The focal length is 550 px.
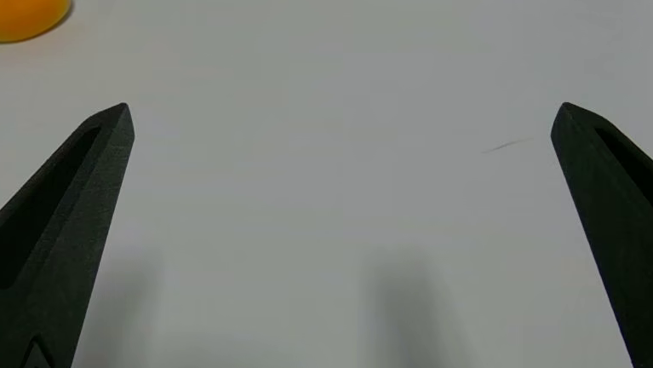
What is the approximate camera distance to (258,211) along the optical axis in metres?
0.239

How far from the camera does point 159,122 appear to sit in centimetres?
27.6

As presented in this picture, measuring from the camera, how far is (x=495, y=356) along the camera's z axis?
0.199 meters

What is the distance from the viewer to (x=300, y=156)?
10.32 inches

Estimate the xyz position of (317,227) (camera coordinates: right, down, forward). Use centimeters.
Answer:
(-0.4, 1.8, 23.4)

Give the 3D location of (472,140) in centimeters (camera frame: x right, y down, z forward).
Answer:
(7.1, -2.2, 27.3)

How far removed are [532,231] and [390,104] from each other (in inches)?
3.79

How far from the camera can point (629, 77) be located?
0.310 metres

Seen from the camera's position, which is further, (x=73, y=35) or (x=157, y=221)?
(x=73, y=35)

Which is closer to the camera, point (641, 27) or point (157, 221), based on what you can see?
point (157, 221)

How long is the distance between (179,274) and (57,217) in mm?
136

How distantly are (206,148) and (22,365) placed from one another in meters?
0.199

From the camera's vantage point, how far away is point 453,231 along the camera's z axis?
23.5cm

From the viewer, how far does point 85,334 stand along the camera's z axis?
198 mm

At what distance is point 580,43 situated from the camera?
0.331m

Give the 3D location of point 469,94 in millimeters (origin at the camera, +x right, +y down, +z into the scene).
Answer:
(76, -48, 296)

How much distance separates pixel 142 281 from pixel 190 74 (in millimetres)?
134

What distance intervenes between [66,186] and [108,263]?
5.36 inches

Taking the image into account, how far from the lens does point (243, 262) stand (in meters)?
0.221

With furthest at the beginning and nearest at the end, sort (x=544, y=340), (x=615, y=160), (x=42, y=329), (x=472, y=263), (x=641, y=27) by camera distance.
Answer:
1. (x=641, y=27)
2. (x=472, y=263)
3. (x=544, y=340)
4. (x=615, y=160)
5. (x=42, y=329)

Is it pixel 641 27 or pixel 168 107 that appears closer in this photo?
pixel 168 107

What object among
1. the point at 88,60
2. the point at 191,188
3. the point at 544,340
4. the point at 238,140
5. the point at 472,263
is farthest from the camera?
the point at 88,60

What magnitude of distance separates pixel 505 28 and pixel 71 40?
0.879ft
